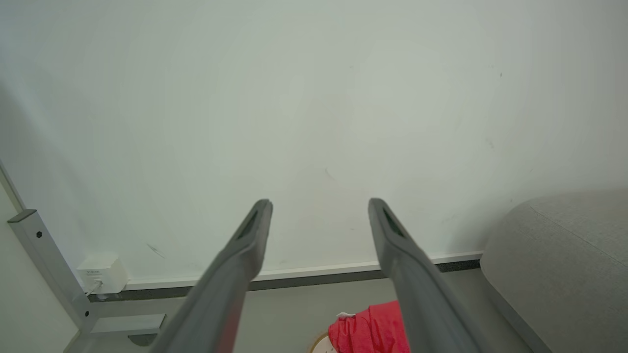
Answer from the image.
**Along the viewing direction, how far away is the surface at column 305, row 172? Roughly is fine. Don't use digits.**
sixty centimetres

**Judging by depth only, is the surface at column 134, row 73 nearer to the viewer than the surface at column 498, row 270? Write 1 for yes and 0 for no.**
1

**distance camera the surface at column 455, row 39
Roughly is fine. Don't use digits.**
fifty centimetres

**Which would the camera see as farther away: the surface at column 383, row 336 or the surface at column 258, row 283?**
the surface at column 258, row 283

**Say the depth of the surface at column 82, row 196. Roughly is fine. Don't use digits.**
fifty-seven centimetres

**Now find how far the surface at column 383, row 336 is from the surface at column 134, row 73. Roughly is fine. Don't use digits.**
seventy-one centimetres

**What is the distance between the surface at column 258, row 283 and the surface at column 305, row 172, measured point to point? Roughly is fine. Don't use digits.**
thirty-eight centimetres

